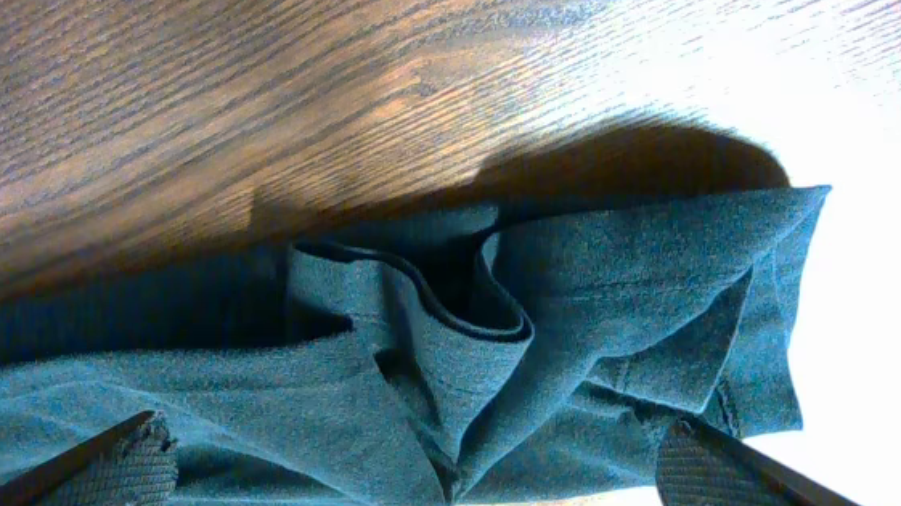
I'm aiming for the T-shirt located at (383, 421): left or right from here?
Left.

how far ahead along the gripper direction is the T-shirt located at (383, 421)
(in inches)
2.4 in.

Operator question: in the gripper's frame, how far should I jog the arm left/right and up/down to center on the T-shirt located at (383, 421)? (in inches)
0.4 in left, then 2.0 in down.

